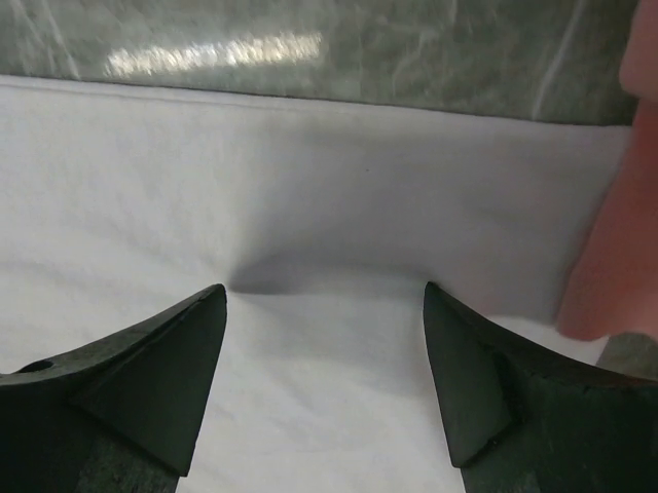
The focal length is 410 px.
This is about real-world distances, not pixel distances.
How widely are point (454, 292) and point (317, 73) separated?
0.089 metres

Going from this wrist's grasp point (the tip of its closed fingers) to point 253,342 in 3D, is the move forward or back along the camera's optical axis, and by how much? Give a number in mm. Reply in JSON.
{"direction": "forward", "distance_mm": 24}

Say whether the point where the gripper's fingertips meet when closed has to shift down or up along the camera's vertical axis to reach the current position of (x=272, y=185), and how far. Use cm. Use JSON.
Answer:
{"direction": "up", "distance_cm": 3.9}

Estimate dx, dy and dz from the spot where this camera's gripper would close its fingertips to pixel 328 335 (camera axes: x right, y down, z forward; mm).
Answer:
(2, 19, 17)

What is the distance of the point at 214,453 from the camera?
0.214 meters

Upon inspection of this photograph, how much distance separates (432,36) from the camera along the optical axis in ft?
0.369

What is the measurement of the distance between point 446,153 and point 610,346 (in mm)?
98

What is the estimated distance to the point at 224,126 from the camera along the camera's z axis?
0.434ft

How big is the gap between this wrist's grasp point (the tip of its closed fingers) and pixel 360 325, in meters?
0.023

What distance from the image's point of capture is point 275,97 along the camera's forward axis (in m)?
0.126

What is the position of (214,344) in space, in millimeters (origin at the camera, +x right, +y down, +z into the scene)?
(-41, 33, 134)

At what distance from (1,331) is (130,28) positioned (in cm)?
16.3

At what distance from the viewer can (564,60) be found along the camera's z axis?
0.362ft

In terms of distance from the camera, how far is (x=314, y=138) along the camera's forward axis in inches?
5.12

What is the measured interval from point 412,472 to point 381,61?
7.37 inches

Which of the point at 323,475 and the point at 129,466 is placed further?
the point at 323,475

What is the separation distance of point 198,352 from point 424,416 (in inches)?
4.33

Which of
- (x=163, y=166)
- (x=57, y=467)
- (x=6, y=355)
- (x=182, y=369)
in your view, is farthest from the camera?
(x=6, y=355)

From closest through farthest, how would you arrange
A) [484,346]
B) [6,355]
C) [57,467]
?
[57,467]
[484,346]
[6,355]

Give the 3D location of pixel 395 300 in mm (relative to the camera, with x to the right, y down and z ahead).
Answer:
(22, 21, 154)

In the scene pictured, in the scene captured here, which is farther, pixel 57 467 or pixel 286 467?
pixel 286 467

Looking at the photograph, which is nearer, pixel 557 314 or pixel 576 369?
pixel 576 369

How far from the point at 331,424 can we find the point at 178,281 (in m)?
0.097

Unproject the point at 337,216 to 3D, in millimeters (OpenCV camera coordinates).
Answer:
(0, -10, 141)

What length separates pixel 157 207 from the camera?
5.90 inches

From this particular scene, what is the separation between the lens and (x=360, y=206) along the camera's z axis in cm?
13.9

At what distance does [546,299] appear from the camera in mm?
145
